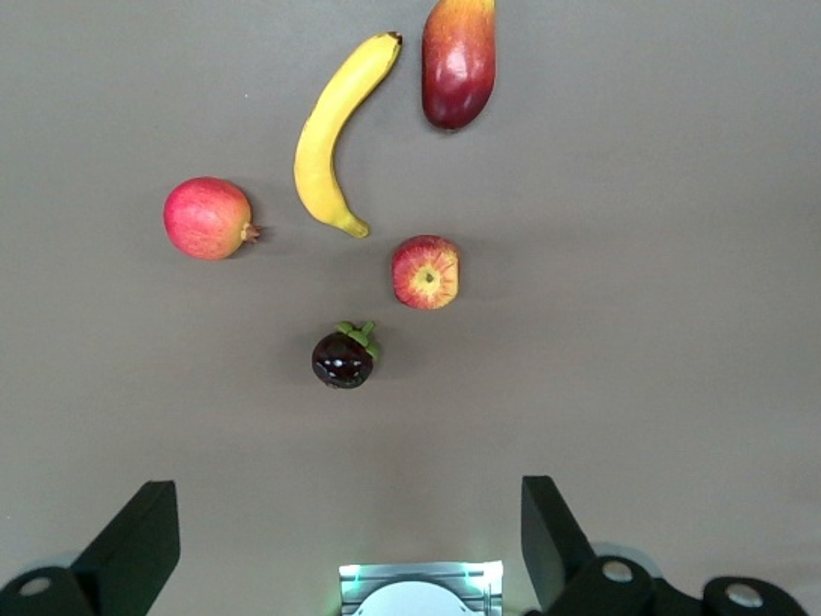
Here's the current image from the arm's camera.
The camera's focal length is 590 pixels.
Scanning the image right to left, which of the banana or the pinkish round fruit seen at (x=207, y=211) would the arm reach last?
the pinkish round fruit

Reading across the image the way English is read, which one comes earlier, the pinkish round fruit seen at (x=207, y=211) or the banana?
the pinkish round fruit

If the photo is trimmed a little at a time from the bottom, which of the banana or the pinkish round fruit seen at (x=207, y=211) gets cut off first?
the pinkish round fruit

